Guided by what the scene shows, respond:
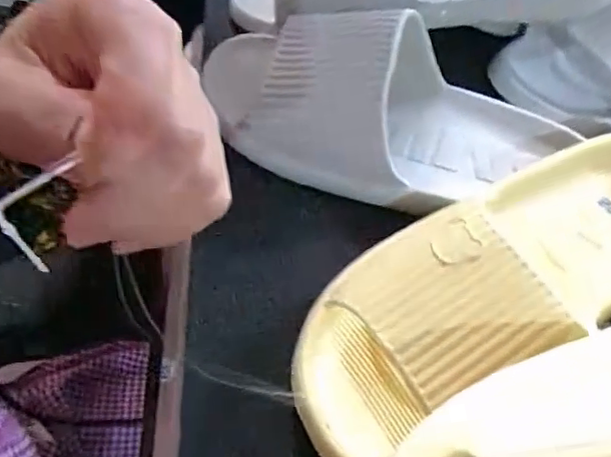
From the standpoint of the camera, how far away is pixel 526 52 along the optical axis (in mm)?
435

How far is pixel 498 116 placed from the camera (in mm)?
389

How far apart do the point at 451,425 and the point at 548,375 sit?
0.045m

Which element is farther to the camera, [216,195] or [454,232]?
[454,232]

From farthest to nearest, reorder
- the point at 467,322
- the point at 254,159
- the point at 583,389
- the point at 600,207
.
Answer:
the point at 254,159
the point at 600,207
the point at 467,322
the point at 583,389

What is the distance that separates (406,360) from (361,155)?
128 millimetres

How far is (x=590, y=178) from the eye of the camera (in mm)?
335

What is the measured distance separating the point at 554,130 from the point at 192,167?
0.939 ft

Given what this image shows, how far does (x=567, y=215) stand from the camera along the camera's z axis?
1.079 feet

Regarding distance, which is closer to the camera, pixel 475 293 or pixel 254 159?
pixel 475 293

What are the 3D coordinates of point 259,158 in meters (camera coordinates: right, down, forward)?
(-0.028, -0.044, 0.373)

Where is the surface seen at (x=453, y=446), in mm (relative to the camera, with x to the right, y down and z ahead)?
(52, 77, 207)

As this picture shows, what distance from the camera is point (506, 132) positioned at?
1.265 feet

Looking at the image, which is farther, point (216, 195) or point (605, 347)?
point (605, 347)

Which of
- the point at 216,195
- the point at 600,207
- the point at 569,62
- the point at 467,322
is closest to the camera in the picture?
the point at 216,195

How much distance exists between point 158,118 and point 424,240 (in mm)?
176

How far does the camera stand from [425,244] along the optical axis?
0.294 meters

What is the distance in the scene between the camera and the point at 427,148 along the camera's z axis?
14.80 inches

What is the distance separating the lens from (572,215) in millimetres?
329

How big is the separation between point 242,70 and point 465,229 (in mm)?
203

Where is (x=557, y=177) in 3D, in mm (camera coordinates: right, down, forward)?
(143, -29, 334)

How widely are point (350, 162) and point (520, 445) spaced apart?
0.635 ft

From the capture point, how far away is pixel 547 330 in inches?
9.99
